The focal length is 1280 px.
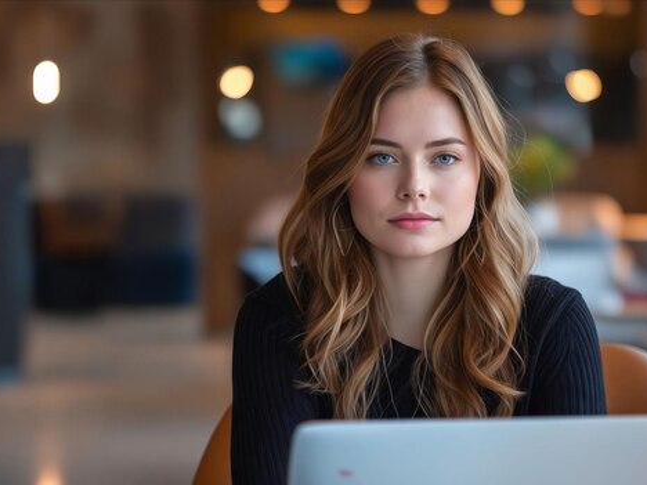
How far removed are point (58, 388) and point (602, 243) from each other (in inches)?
131

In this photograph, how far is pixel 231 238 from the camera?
989 centimetres

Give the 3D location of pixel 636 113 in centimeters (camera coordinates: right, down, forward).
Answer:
(239, -98, 973)

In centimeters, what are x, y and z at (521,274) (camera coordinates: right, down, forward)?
(33, 5, 214)

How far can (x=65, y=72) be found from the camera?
1125cm

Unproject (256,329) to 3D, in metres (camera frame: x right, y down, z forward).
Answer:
(-0.11, 0.14, 2.09)

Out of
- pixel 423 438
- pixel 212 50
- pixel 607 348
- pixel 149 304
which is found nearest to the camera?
pixel 423 438

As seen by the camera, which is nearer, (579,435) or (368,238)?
(579,435)

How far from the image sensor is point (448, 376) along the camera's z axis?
6.76 ft

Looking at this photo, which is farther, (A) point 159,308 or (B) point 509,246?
(A) point 159,308

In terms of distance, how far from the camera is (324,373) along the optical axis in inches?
80.2

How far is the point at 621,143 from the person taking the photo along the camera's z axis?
32.1 feet

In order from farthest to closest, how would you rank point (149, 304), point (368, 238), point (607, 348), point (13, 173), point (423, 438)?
point (149, 304) → point (13, 173) → point (607, 348) → point (368, 238) → point (423, 438)

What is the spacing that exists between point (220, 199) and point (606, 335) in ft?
16.5

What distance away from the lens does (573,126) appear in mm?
9836

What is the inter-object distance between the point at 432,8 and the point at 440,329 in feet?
26.0

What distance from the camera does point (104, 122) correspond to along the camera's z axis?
11421 mm

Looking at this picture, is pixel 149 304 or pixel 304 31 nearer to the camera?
pixel 304 31

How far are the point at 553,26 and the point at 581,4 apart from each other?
26 cm

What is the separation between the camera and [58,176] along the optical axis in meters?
11.4

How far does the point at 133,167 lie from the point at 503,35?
364 centimetres

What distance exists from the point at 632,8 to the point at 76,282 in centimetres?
527

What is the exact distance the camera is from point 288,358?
6.74ft
